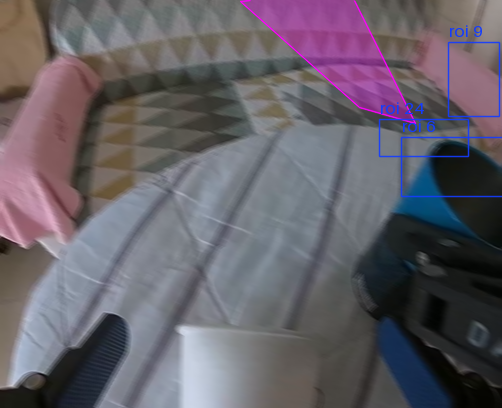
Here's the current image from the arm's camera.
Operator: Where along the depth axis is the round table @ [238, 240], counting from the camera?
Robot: Depth: 21.4 centimeters.
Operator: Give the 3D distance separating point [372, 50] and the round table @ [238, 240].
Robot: Approximately 125.9 centimeters.
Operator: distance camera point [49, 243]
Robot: Maybe 64.6 centimeters.
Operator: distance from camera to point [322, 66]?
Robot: Depth: 110.9 centimeters.
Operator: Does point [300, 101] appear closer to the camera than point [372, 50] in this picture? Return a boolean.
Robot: true
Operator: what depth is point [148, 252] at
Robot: The depth is 20.5 centimeters.
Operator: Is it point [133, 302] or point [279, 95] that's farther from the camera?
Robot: Point [279, 95] lies farther out.
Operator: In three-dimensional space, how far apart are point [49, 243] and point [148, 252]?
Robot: About 62.7 centimeters, straight-line.
